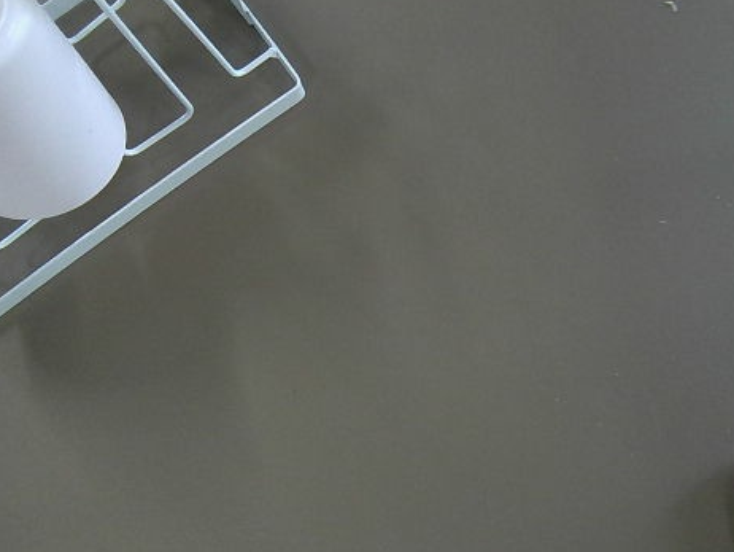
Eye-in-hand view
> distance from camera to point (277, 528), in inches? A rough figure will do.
From the lens, point (277, 528) is about 15 inches away.
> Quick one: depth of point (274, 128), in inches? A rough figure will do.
From the lens, point (274, 128) is about 16 inches away.
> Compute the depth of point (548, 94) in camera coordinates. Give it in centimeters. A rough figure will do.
Point (548, 94) has a depth from the camera of 41 centimeters.
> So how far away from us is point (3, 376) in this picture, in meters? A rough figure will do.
Point (3, 376) lies at roughly 0.40 meters from the camera.
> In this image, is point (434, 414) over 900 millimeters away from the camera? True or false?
false
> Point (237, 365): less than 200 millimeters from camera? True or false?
false
